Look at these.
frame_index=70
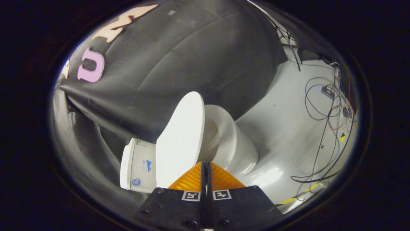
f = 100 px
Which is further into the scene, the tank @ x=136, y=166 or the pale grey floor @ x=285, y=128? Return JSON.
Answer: {"value": "pale grey floor"}
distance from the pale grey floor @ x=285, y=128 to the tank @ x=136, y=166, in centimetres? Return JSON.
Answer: {"value_cm": 76.2}
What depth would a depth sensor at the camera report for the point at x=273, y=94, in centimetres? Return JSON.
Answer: {"value_cm": 57.4}
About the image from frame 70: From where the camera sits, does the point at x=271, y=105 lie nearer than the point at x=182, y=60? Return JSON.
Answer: {"value": false}
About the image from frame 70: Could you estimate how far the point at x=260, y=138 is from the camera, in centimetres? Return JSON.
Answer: {"value_cm": 51.2}
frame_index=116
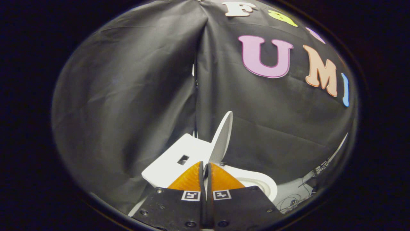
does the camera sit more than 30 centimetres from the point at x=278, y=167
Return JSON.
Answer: {"value": true}
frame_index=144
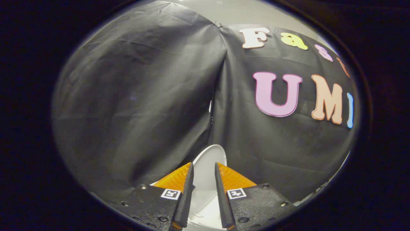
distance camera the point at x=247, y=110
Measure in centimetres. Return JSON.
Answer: {"value_cm": 65.4}
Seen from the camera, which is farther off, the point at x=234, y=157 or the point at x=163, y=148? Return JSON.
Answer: {"value": "point at x=234, y=157"}
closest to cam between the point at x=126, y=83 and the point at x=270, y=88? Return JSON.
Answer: {"value": "point at x=126, y=83"}
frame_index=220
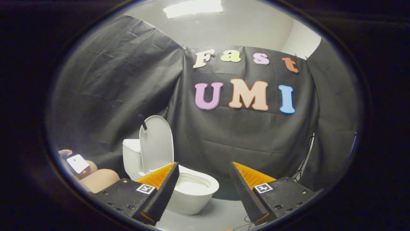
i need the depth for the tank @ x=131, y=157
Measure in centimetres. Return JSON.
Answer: {"value_cm": 50.2}
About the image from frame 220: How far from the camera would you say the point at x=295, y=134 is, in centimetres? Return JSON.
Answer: {"value_cm": 66.2}
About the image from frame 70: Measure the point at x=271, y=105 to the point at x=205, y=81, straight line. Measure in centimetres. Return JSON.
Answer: {"value_cm": 44.1}
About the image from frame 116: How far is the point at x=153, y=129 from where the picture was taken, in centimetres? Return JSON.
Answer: {"value_cm": 51.7}
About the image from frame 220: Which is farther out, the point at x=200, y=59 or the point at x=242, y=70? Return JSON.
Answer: {"value": "point at x=200, y=59"}
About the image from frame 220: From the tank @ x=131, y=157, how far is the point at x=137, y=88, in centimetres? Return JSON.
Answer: {"value_cm": 78.7}
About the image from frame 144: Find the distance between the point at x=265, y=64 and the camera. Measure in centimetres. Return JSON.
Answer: {"value_cm": 57.7}
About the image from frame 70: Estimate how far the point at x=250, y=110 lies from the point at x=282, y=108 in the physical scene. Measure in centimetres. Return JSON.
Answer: {"value_cm": 24.6}
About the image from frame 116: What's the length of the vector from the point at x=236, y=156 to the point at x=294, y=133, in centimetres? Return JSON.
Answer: {"value_cm": 49.8}
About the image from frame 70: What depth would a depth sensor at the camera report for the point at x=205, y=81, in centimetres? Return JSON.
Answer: {"value_cm": 51.6}
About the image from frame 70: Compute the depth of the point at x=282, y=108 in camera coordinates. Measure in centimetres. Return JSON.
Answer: {"value_cm": 48.2}
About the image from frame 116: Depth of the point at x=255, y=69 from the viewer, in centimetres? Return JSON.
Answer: {"value_cm": 50.2}
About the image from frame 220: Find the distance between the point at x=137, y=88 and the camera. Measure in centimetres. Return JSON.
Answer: {"value_cm": 86.5}
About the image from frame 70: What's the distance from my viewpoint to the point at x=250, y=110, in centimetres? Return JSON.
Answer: {"value_cm": 68.9}
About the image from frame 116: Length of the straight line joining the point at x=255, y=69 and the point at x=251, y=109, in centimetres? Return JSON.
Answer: {"value_cm": 29.3}
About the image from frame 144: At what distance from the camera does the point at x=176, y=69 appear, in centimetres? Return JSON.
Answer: {"value_cm": 60.9}
